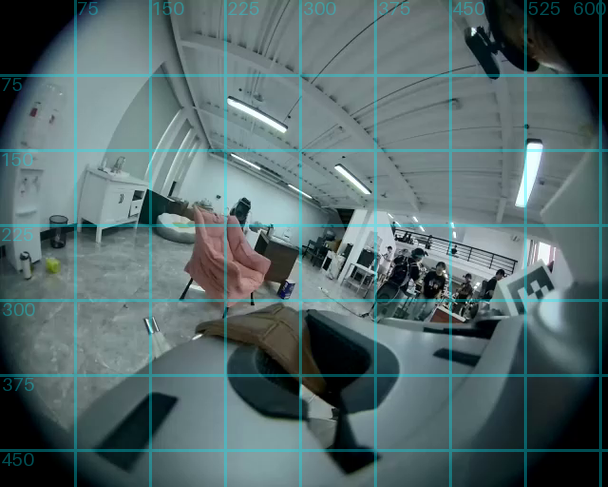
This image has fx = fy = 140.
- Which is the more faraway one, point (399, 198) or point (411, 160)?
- point (399, 198)
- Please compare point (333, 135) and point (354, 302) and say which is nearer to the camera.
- point (333, 135)
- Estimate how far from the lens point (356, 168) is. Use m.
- approx. 3.00 metres
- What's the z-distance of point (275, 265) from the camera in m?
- approx. 1.87 metres
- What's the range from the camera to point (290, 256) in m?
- approx. 1.93 metres
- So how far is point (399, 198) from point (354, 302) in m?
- approx. 2.88 metres
